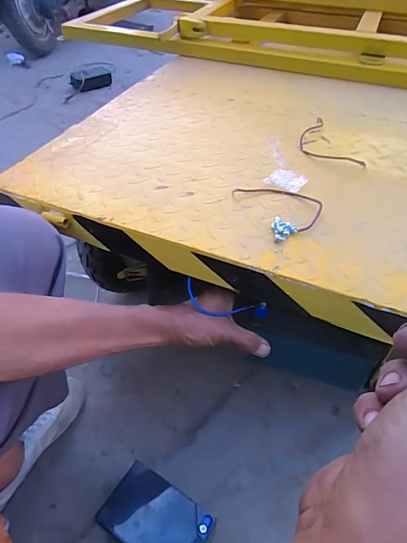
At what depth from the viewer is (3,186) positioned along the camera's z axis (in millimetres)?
513

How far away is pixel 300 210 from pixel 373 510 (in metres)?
0.38

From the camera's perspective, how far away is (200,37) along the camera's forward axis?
84.4cm

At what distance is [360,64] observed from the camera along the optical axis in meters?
0.75

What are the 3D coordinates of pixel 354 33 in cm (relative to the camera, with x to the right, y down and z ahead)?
(30.7, -48.3, 76.4)

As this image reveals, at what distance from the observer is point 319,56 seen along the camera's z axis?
0.78m

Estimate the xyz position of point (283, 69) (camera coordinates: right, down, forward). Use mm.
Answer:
(170, -429, 799)

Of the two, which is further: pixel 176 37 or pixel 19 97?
pixel 19 97

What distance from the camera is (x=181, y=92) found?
73.2 centimetres

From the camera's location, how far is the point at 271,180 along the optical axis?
0.52 m

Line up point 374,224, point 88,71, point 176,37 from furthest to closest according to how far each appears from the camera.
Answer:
1. point 88,71
2. point 176,37
3. point 374,224

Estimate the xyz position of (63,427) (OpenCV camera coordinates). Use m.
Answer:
(-0.257, 0.285, 0.689)

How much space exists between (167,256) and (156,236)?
0.094 ft

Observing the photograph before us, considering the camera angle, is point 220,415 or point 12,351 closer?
point 12,351

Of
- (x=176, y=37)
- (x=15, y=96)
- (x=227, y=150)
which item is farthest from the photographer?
(x=15, y=96)

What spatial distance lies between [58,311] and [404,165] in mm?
504

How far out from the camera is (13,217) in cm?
120.8

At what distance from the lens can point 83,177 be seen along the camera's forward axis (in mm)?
530

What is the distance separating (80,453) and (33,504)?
0.10 metres

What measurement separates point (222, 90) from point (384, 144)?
1.077ft

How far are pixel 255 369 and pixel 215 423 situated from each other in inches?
5.74

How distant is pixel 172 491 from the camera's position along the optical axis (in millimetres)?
557
